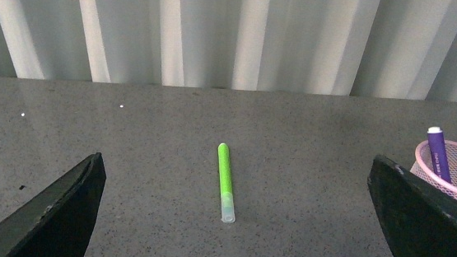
Can you tell me the distance from the gripper's fingers to the purple pen?
a. 163.8 centimeters b. 38.5 centimeters c. 62.4 centimeters d. 101.1 centimeters
-> b.
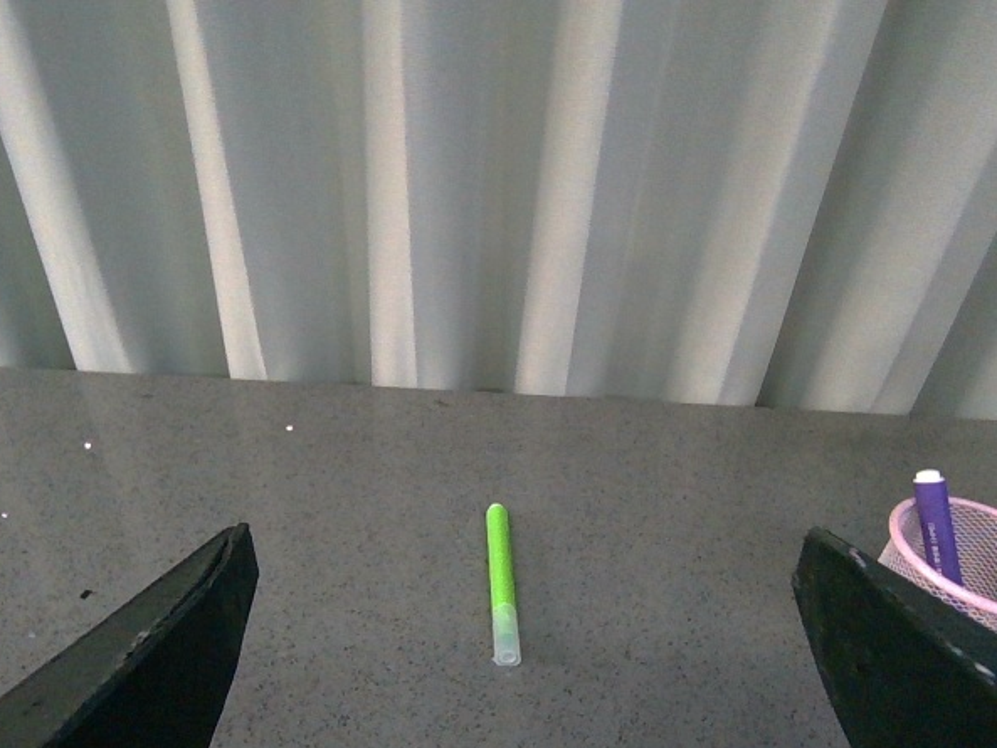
Can you tell me the distance from the gripper's fingers to the purple pen?
a. 113.2 centimeters b. 38.4 centimeters c. 194.2 centimeters d. 66.0 centimeters
-> b.
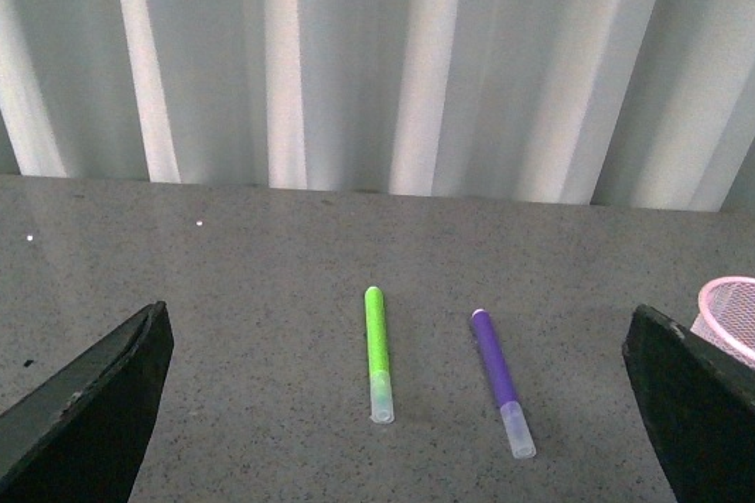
Can you tell me the distance from the gripper's fingers to the purple pen?
a. 25.5 centimeters b. 36.1 centimeters
-> b.
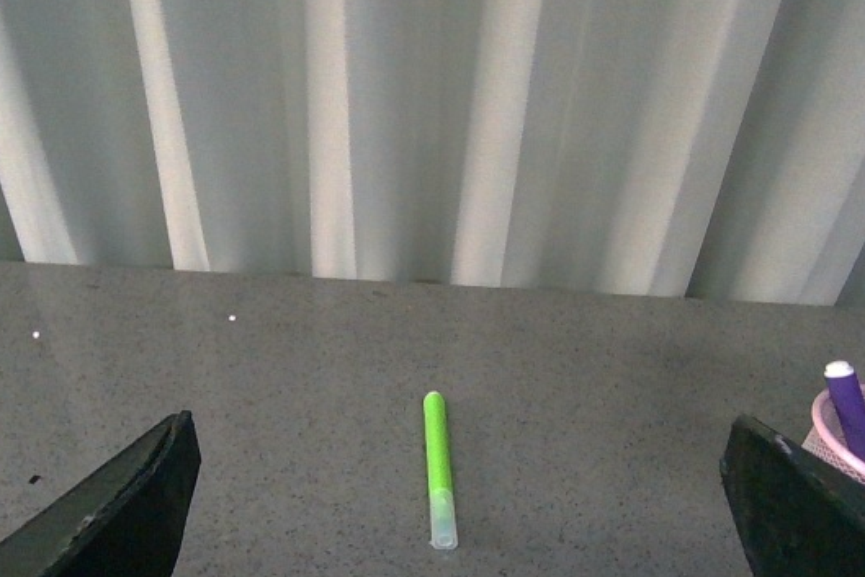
Can you tell me the distance from the gripper's fingers to the purple pen?
a. 22.2 centimeters b. 37.7 centimeters
-> b.
